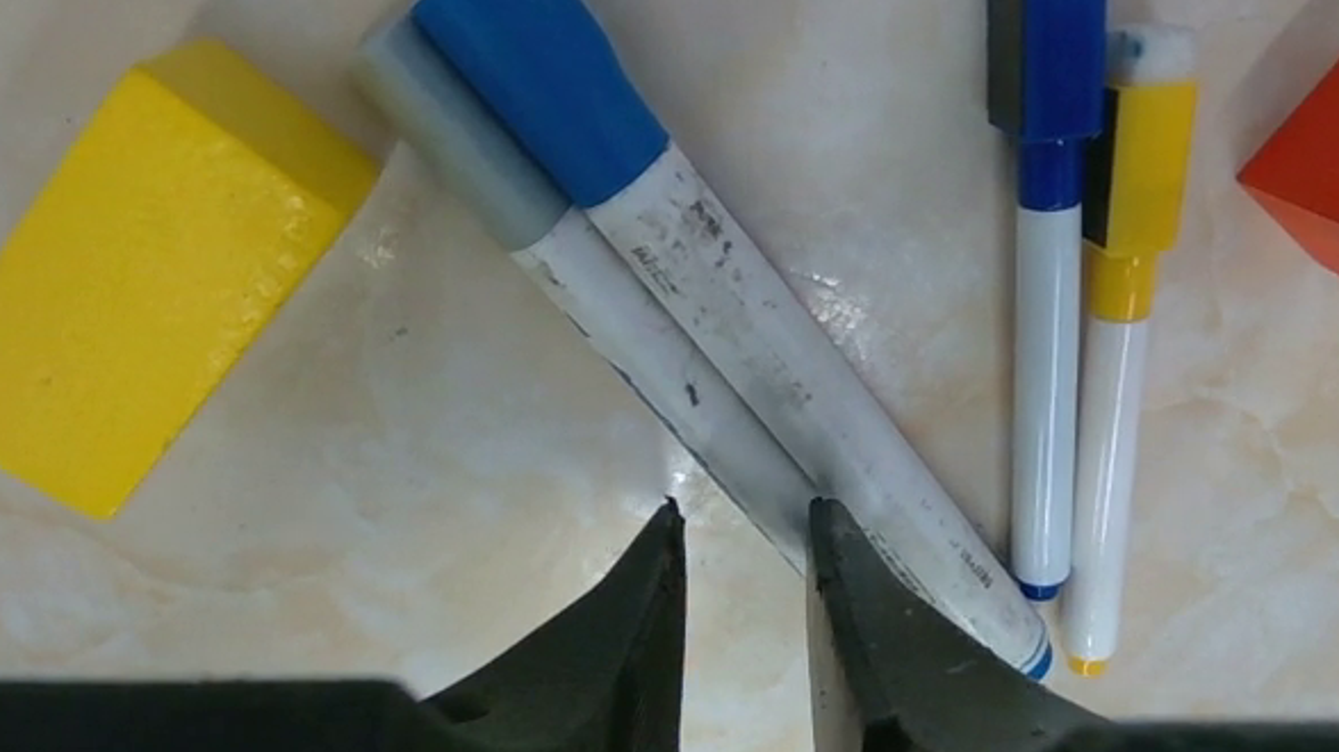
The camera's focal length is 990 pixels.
> Next: overall length of the grey cap near (417, 90). Answer in m. Return JSON.
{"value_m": 0.030}
> How far apart are the light blue cap near (504, 19) and the grey cap near (417, 90) in real space, point to point? Answer in m. Return JSON.
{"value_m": 0.014}
> What's the camera's distance to the grey cap near (417, 90)? Answer in m. Return JSON.
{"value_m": 0.116}
